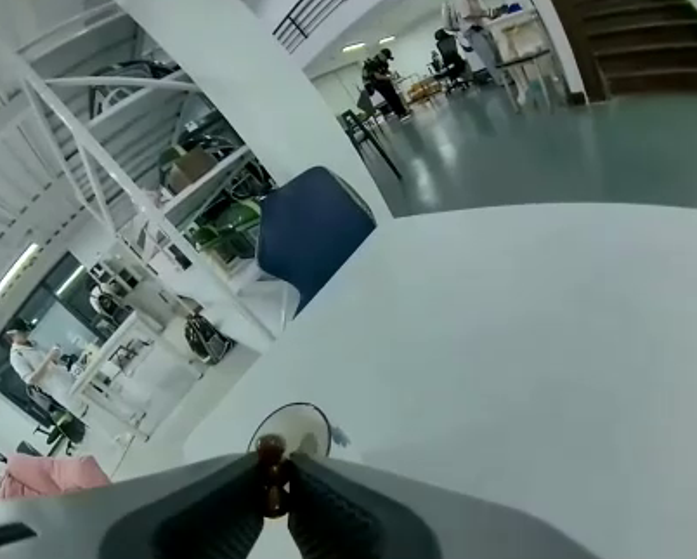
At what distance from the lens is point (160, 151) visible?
142.1 centimetres

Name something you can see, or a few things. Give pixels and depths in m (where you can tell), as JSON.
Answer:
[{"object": "blue chair", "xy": [312, 230], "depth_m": 0.865}, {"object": "white worktop", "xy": [566, 344]}, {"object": "spoon", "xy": [273, 474]}, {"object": "cup", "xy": [299, 426], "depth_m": 0.181}]

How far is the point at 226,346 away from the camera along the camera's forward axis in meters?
1.985

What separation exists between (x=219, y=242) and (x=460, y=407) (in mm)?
1464

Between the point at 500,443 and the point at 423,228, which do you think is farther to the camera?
the point at 423,228

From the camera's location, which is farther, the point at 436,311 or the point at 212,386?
the point at 212,386

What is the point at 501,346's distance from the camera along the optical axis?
0.850ft

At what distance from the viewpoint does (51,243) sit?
2.867 m

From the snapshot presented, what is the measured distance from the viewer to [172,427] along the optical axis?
4.978 ft

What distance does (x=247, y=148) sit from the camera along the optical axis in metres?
0.983

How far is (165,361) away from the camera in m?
2.541

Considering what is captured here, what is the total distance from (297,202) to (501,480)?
0.871 m

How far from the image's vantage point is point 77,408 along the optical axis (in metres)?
1.329

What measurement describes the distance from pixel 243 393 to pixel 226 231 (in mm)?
978

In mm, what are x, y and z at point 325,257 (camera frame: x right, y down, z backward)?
(-76, -73, -883)

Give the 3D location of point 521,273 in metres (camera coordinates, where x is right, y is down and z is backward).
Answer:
(0.215, -0.014, -0.318)

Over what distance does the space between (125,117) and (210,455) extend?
4.042ft

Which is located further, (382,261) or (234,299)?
(234,299)
